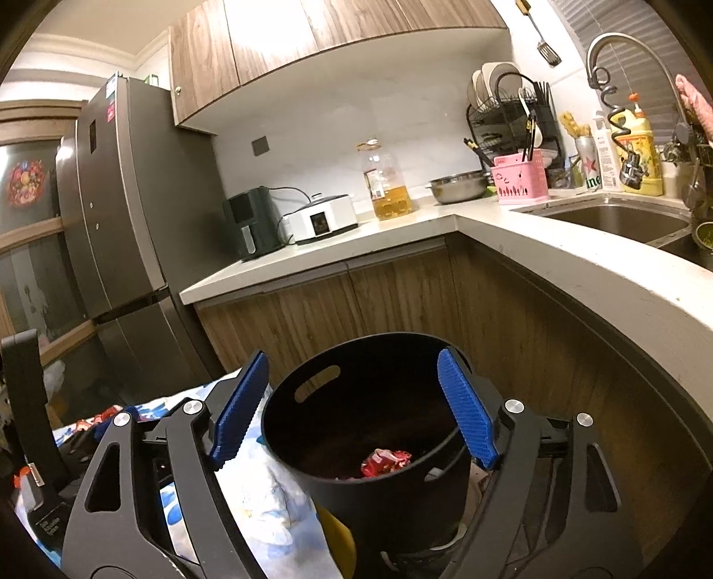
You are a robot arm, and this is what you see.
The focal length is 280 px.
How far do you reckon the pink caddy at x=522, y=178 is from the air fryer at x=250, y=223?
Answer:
101.9 centimetres.
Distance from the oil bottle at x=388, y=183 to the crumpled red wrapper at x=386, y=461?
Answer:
94.3 centimetres.
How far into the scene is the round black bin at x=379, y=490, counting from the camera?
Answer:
15.8 centimetres.
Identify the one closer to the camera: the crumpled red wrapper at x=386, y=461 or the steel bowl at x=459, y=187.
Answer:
The crumpled red wrapper.
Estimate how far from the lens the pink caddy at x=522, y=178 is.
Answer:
54.9 centimetres.
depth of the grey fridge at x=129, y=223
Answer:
67.7 centimetres.
